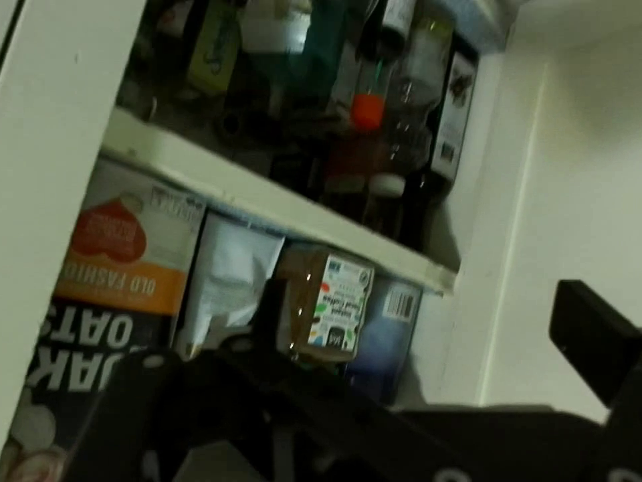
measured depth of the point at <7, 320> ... 213 mm
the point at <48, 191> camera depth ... 219 mm
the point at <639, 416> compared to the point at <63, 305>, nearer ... The point at <639, 416>
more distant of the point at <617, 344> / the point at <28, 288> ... The point at <28, 288>
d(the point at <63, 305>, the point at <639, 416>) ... 281 mm
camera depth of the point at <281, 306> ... 137 mm
